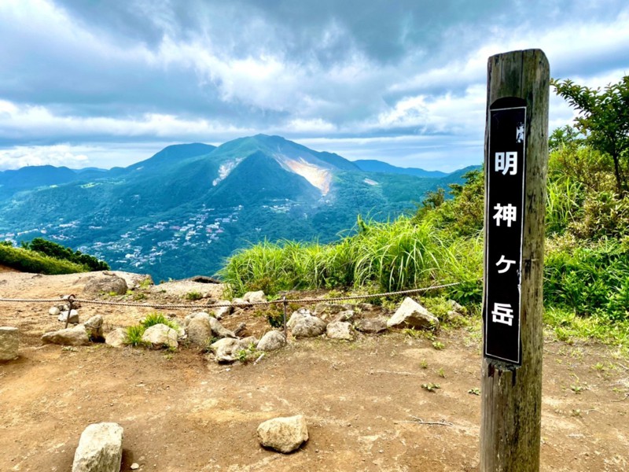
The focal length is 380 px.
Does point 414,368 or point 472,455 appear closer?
point 472,455

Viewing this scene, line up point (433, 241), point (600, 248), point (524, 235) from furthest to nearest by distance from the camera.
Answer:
point (433, 241) > point (600, 248) > point (524, 235)

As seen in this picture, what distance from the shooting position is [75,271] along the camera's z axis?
15688 mm

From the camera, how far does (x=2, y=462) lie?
2.99 metres

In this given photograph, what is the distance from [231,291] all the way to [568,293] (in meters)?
6.38

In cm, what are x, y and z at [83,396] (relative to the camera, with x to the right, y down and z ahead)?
(-241, 167, 399)

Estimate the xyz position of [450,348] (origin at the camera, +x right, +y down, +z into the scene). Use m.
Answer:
(1.74, 1.44, 4.90)

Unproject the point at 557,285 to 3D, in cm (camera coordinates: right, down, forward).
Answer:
(372, 76, 586)

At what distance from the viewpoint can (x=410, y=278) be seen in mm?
6520

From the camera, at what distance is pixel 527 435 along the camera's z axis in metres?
2.34

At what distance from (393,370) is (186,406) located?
2288mm

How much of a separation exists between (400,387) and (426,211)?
9.00 meters

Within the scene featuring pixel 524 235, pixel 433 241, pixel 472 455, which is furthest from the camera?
pixel 433 241

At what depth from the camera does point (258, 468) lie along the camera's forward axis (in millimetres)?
2885

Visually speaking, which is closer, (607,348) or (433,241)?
(607,348)

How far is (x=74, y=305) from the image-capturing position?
724 centimetres

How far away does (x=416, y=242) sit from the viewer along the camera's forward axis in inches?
268

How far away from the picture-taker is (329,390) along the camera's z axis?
4.08m

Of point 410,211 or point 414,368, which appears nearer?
point 414,368

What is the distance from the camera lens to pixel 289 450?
303 centimetres

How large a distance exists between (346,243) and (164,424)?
5229 millimetres

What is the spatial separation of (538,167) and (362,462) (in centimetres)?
241

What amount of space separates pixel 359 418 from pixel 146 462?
181cm
